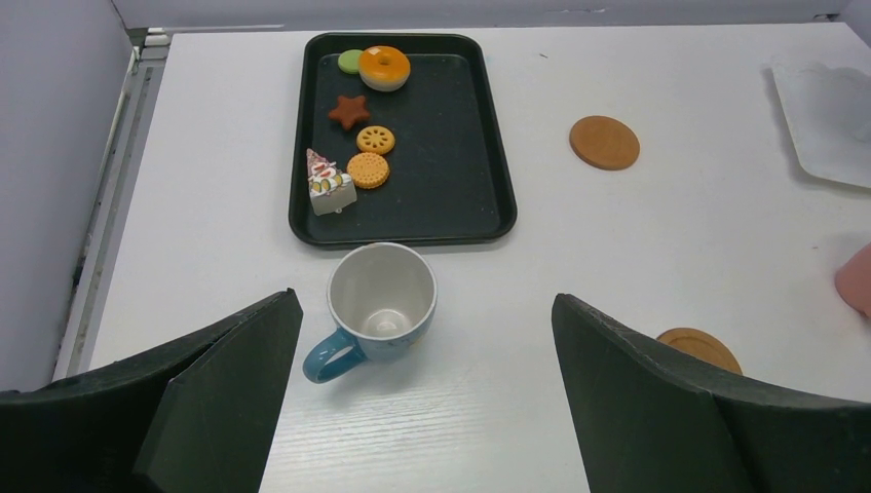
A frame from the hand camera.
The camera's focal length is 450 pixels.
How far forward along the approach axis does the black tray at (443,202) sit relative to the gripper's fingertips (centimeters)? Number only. 28.0
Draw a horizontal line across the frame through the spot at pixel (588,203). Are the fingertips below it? yes
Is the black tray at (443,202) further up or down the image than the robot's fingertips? up
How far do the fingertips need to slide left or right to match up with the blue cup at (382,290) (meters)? left by 0.049
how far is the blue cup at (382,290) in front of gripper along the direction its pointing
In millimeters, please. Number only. 141
